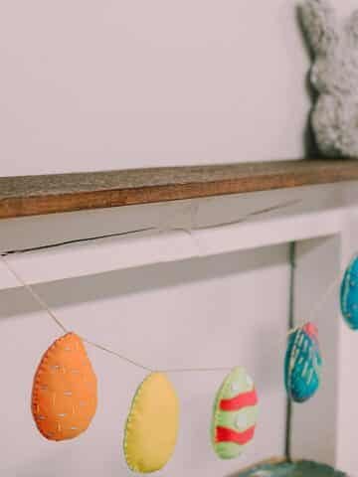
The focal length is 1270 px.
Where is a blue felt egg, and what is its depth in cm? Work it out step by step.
Position in the image: (302, 363)
Endpoints: (299, 401), (306, 323)
Apparent size = sqrt((306 - 299)^2 + (401 - 323)^2) = 78 px
True size ≈ 6.9 cm
Distance = focal length * true size / apparent size = 1270 * 6.9 / 78 = 112.3 cm
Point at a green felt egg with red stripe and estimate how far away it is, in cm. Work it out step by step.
Position in the image: (234, 414)
Endpoints: (227, 458), (241, 367)
Apparent size = sqrt((241 - 227)^2 + (458 - 367)^2) = 92 px
True size ≈ 7.5 cm
Distance = focal length * true size / apparent size = 1270 * 7.5 / 92 = 103.5 cm
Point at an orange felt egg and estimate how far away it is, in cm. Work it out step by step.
Position in the image: (64, 390)
Endpoints: (60, 439), (70, 333)
Apparent size = sqrt((70 - 60)^2 + (439 - 333)^2) = 106 px
True size ≈ 7.7 cm
Distance = focal length * true size / apparent size = 1270 * 7.7 / 106 = 92.3 cm
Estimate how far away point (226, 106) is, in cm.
116.1
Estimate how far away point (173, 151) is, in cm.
111.2
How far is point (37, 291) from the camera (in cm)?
102.7
